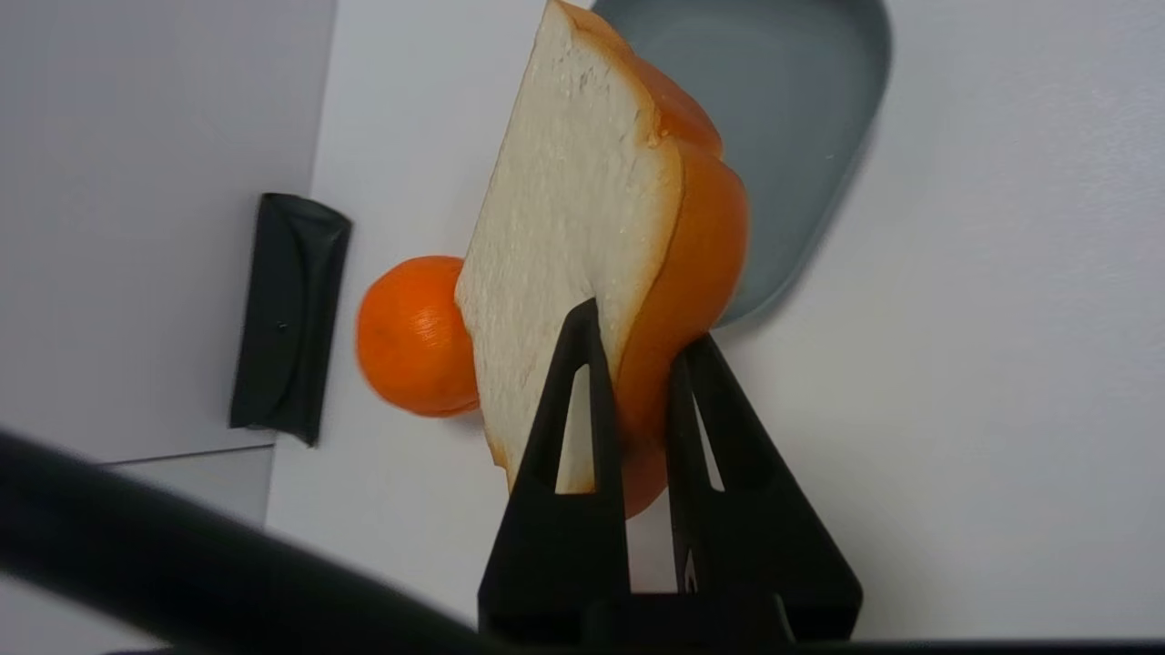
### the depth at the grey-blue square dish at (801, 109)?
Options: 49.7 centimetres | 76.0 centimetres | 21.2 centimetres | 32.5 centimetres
21.2 centimetres

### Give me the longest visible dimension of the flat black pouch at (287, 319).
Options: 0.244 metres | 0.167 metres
0.167 metres

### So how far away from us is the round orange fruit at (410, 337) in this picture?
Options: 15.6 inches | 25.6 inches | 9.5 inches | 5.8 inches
9.5 inches

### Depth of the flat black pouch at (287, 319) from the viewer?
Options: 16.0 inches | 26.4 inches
16.0 inches

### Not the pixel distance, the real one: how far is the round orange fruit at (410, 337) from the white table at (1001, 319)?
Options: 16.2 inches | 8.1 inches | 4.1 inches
8.1 inches

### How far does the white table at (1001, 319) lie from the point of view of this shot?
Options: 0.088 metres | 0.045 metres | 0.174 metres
0.174 metres

